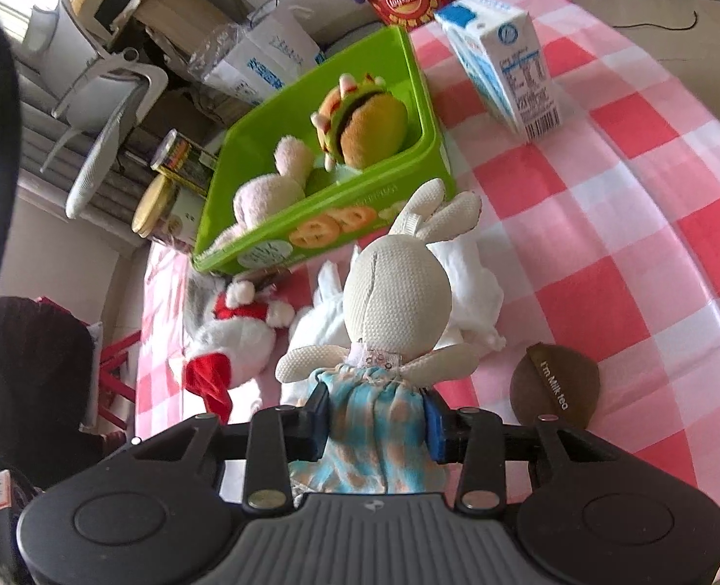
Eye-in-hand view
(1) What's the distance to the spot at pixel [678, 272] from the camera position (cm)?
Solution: 15.0 cm
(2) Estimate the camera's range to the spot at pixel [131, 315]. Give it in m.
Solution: 1.397 m
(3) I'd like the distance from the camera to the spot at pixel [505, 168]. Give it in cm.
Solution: 24.4 cm
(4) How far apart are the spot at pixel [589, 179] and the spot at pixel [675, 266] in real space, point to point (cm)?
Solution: 8.4 cm
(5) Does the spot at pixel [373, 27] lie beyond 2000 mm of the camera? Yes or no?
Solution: no
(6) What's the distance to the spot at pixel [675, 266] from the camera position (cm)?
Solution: 15.2 cm
